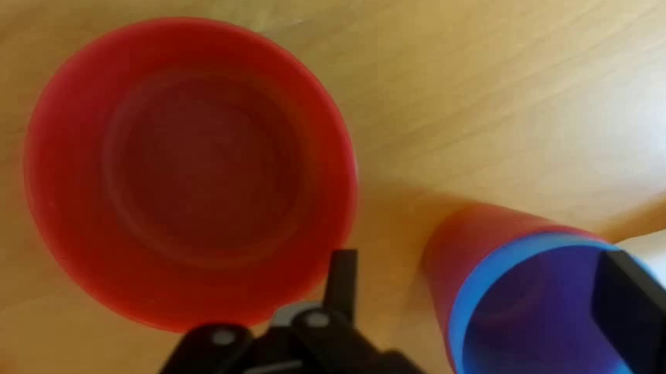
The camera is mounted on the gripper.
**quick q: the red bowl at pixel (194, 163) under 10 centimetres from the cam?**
No

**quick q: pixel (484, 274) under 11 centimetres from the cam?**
No

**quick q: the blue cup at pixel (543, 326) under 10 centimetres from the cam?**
No

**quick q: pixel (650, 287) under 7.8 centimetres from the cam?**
No

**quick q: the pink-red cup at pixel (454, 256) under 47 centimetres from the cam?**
Yes

